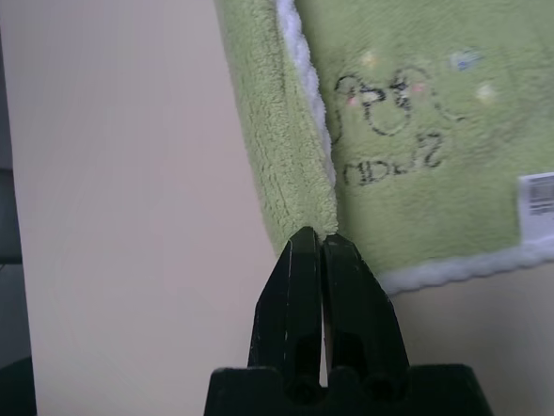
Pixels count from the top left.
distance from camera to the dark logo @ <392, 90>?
~5 inches
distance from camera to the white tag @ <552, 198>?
~5 inches
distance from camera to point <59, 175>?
~7 inches
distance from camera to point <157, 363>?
~6 inches
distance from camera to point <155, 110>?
~6 inches
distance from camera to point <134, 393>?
~6 inches
